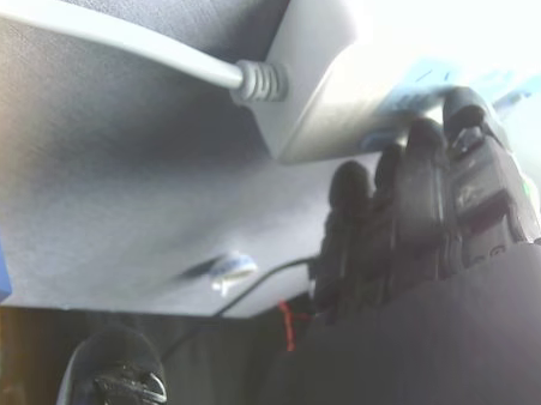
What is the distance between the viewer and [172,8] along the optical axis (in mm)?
122

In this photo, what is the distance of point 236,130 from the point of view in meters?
0.193

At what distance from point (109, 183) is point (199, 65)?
9.3 cm

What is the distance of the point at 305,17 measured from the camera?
0.411ft

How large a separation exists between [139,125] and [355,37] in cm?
9.2

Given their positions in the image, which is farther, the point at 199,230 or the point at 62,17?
the point at 199,230

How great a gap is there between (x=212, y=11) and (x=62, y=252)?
167 millimetres

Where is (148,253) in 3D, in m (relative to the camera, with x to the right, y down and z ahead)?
(-0.082, 0.036, 0.289)

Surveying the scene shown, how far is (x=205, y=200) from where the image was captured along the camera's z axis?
0.811 ft

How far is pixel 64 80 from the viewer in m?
0.135

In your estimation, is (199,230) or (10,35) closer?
(10,35)

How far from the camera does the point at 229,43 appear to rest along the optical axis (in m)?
0.141

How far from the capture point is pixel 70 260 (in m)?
0.248

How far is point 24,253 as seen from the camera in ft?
0.724

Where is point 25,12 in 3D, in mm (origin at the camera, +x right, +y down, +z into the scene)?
(-54, -42, 102)

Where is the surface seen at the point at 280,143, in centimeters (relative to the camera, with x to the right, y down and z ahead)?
(0.4, -2.1, 14.5)

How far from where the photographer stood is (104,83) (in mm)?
141

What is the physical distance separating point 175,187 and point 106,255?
78mm

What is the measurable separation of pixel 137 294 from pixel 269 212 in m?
0.144

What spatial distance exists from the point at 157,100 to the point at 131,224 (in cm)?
10.2

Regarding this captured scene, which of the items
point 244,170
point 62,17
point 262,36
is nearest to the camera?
point 62,17

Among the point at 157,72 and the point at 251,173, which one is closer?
the point at 157,72

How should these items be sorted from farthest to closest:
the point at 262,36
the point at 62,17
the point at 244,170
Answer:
the point at 244,170 > the point at 262,36 > the point at 62,17
